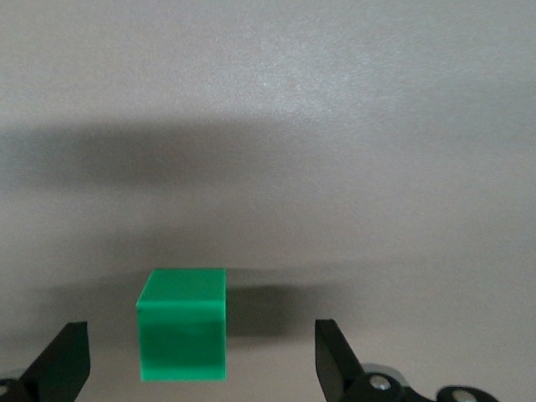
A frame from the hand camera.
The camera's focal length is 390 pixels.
Q: Estimate depth: the bright green cube.
A: 15.0 cm.
Q: will need to grip the bright green cube, how wide is it
A: 3.4 cm.
